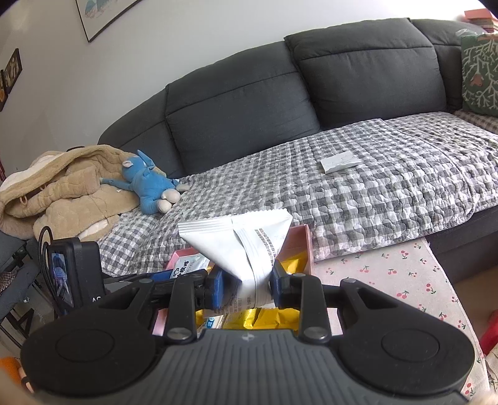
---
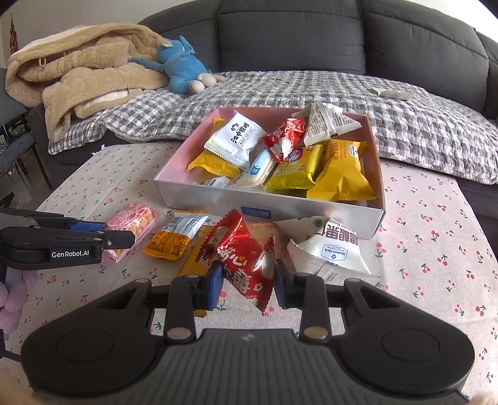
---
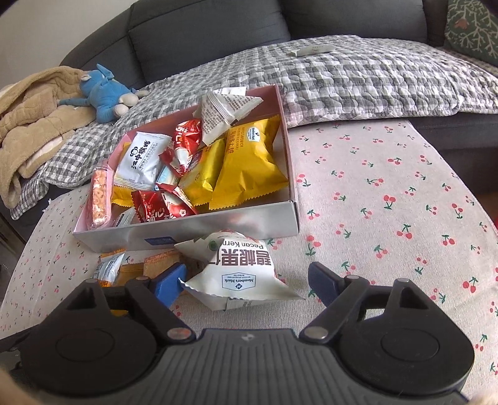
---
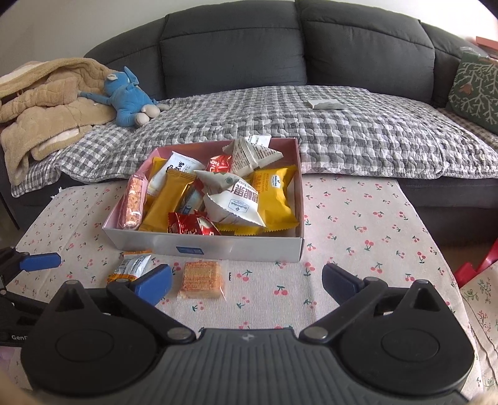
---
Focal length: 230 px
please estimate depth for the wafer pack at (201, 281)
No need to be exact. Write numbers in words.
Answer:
Twenty-two centimetres
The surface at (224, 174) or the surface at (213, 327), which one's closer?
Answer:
The surface at (213, 327)
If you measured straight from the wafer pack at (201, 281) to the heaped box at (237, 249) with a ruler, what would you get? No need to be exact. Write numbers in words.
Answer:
Five centimetres
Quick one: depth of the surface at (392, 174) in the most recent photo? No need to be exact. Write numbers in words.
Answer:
Thirty-five centimetres
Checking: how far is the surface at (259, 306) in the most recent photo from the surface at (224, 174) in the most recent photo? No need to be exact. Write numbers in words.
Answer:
Fourteen centimetres
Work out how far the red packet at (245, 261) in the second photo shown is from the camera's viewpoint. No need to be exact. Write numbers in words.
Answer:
Thirteen centimetres
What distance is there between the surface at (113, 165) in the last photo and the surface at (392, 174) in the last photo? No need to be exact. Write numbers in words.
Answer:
Fifty-six centimetres
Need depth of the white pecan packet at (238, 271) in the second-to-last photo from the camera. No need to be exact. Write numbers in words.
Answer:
Thirteen centimetres
